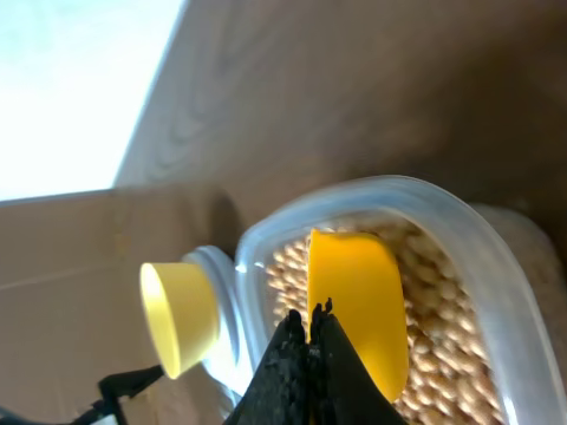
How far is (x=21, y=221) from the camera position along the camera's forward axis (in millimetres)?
1054

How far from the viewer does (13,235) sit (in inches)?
40.85

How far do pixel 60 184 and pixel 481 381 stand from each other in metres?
1.118

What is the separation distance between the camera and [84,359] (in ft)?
3.485

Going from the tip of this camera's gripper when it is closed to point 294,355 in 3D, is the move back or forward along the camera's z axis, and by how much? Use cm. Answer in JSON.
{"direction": "back", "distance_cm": 1.8}

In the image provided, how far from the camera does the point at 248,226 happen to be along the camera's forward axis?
37.7 centimetres

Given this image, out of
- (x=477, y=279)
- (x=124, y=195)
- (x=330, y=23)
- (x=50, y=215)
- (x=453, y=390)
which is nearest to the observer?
(x=477, y=279)

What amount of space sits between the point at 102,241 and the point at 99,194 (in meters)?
0.142

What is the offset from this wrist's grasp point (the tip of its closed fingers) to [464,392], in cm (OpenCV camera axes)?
(5.7, 2.6, 3.0)

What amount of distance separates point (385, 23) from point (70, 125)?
647mm

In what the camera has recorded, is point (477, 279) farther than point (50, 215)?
No

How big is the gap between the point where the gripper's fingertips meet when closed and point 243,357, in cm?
31.5

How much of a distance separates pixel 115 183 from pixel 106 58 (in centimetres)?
58.6

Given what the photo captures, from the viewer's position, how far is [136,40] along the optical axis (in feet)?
1.588

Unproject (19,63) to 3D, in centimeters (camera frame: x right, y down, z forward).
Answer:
(-32.5, -18.4, 48.0)

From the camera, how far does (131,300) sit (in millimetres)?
1136

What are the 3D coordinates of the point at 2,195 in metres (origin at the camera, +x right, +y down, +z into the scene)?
(-0.720, -0.044, 1.003)

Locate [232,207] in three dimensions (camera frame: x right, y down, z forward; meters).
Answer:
(-0.053, -0.006, 0.404)

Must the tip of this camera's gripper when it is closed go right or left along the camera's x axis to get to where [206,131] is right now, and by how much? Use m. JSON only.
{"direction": "left", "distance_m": 0.090}

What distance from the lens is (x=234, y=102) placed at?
0.363 metres

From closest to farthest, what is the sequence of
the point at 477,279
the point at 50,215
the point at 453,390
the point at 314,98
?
the point at 477,279 → the point at 453,390 → the point at 314,98 → the point at 50,215

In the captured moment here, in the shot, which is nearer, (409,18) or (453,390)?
(453,390)

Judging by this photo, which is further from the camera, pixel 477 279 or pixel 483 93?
pixel 483 93

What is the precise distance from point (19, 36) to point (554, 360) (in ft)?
1.796

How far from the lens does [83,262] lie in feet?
3.621

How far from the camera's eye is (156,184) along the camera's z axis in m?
0.666

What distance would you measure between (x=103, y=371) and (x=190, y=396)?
1.723ft
